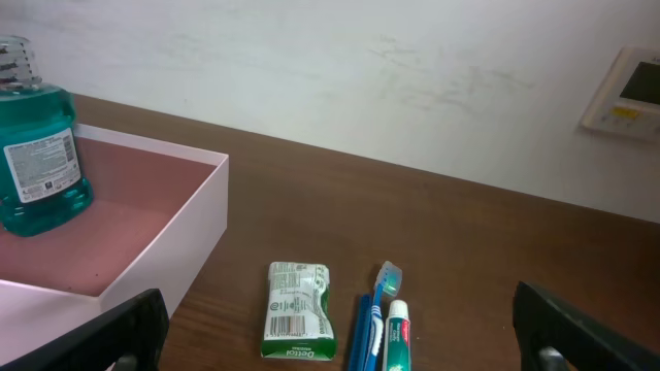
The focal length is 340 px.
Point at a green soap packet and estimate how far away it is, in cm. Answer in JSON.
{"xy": [299, 334], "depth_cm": 24.3}
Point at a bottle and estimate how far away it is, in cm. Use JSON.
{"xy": [46, 195], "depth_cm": 31.5}
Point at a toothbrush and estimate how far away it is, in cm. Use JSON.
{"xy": [390, 274], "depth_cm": 34.4}
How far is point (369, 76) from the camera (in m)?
0.565
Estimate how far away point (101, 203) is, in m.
0.377
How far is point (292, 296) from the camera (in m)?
0.270
